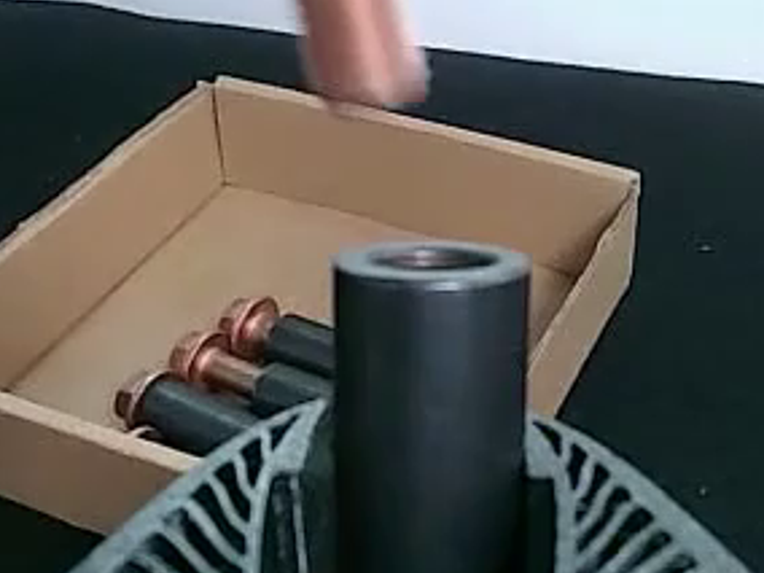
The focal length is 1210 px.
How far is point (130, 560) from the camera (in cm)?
10.3
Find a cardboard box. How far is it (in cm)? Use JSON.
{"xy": [65, 294], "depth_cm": 36.9}
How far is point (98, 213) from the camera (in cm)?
37.6
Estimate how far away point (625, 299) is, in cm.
40.0
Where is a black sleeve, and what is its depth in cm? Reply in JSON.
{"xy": [429, 412], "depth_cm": 11.7}
